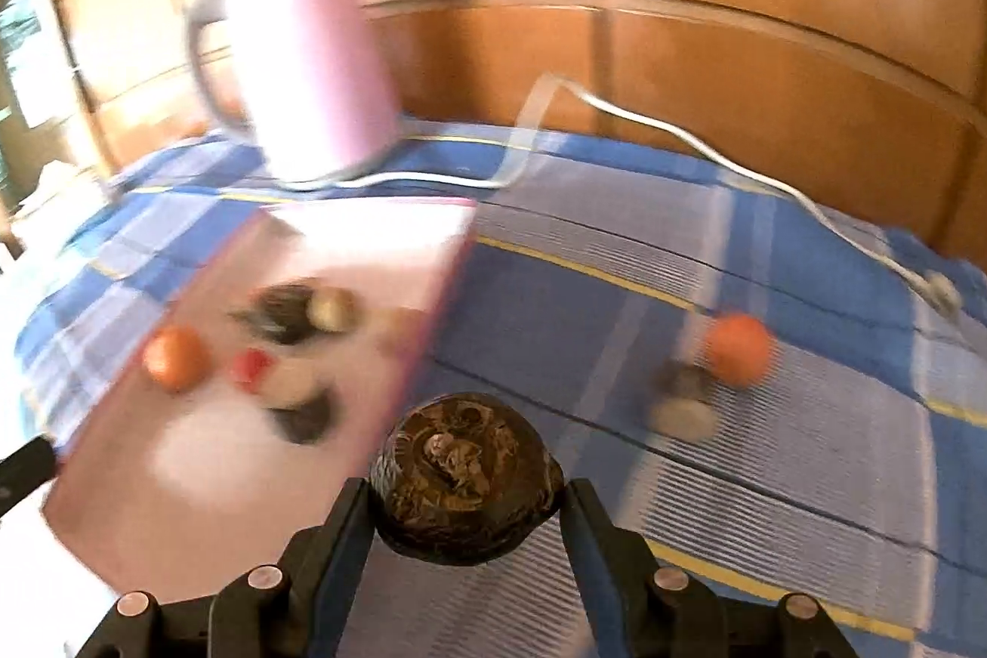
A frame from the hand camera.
What's the depth to the dark brown wrinkled fruit at (466,476)?
A. 53 mm
B. 348 mm
C. 99 mm
D. 186 mm

C

depth of the small round orange fruit at (738,346)
A. 338 mm
B. 196 mm

B

nearer the camera? the blue checked cloth at (579,268) or the shallow pink-rimmed white tray at (180,492)
A. the blue checked cloth
B. the shallow pink-rimmed white tray

B

Does the dark brown wrinkled fruit at (466,476) fit in 99 mm of space side to side?
A. Yes
B. No

A

